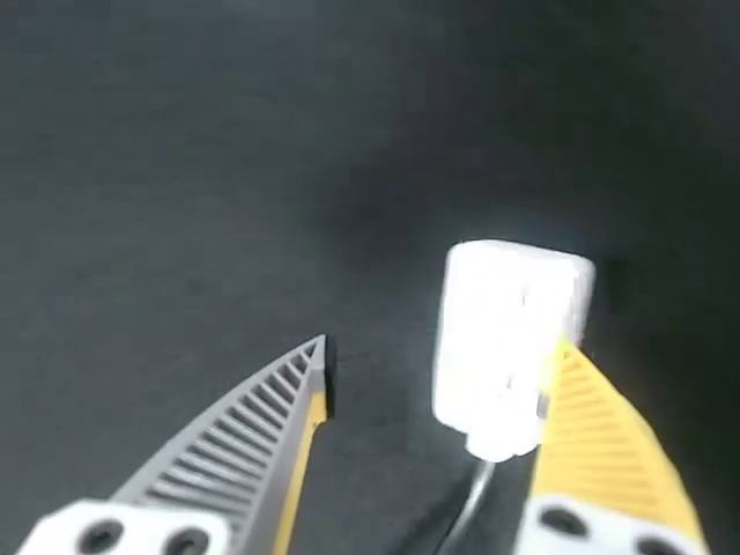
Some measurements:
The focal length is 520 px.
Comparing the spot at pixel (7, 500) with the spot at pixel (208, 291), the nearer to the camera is the spot at pixel (208, 291).
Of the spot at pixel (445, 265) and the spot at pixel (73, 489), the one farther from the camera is the spot at pixel (73, 489).
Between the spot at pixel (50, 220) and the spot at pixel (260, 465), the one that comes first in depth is the spot at pixel (260, 465).
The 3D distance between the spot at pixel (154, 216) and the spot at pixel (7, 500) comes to 133 millimeters.
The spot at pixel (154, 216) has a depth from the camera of 184 millimeters.
